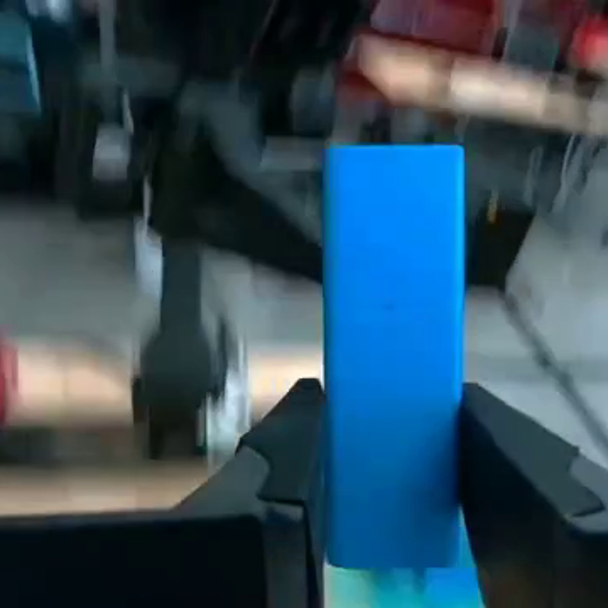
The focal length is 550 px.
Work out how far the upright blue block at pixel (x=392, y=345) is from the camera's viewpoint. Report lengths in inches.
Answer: 4 in.
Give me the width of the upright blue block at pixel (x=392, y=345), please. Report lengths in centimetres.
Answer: 2 cm.
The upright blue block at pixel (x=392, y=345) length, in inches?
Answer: 3 in.
